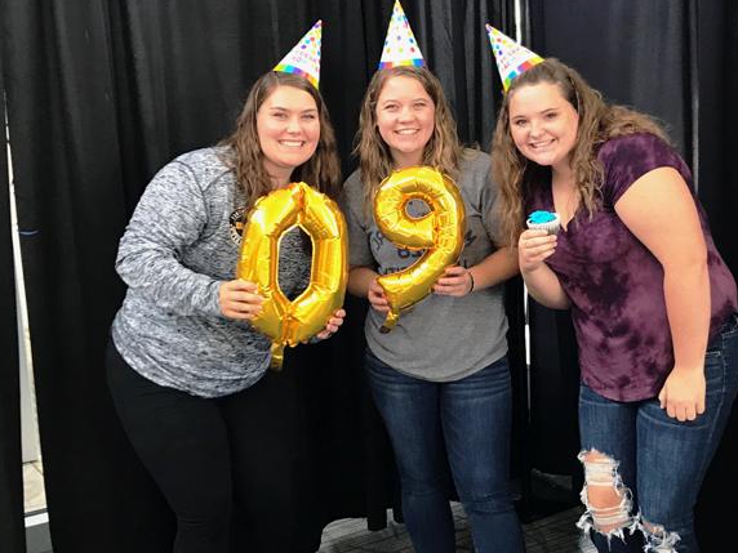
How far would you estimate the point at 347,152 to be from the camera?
253cm

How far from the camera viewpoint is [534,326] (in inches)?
109

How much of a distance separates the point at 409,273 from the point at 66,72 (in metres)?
1.08

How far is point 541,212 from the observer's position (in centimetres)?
161

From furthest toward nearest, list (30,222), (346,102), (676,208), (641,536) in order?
(346,102), (30,222), (641,536), (676,208)

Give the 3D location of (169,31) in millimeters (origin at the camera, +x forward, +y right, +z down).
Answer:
(2236, -564, -697)

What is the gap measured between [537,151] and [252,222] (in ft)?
2.05

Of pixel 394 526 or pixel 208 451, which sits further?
pixel 394 526

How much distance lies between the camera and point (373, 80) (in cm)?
190

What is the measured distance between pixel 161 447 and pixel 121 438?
0.57m

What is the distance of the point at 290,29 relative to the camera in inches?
94.4

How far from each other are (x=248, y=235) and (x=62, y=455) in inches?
40.5

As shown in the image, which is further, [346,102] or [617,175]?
[346,102]

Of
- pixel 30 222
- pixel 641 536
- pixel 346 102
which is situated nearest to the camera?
pixel 641 536

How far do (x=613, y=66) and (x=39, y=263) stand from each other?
184cm

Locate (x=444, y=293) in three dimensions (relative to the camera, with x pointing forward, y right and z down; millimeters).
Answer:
(1815, 179, 40)

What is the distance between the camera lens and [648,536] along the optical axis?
5.40ft

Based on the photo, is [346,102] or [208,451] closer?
[208,451]

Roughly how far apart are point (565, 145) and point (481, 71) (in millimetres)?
1156

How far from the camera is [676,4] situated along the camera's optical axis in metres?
2.22

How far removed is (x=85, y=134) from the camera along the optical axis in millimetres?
2126

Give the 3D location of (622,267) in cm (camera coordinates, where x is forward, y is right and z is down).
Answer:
(158, 53, -2)

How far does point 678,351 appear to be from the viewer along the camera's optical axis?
59.6 inches
